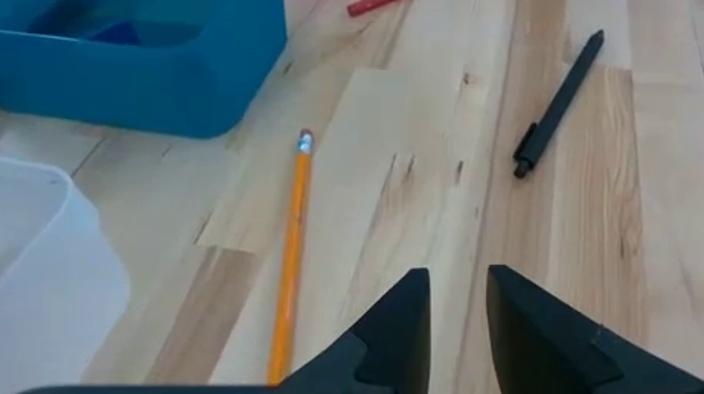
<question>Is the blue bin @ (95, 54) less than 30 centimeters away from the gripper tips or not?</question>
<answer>Yes.</answer>
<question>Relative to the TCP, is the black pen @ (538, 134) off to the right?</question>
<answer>Yes.</answer>
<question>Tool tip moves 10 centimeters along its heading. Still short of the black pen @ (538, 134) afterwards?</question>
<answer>Yes.</answer>
